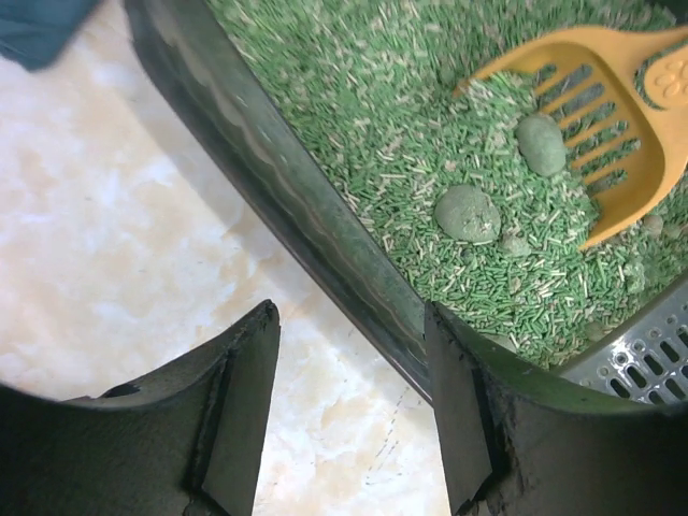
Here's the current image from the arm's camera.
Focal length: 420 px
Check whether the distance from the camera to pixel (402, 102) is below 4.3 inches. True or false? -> false
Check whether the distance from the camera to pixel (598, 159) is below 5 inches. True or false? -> false
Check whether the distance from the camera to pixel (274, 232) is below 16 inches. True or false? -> true
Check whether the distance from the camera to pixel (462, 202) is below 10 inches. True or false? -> true
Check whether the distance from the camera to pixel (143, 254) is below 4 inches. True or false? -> false
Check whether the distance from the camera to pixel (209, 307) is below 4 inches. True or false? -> false
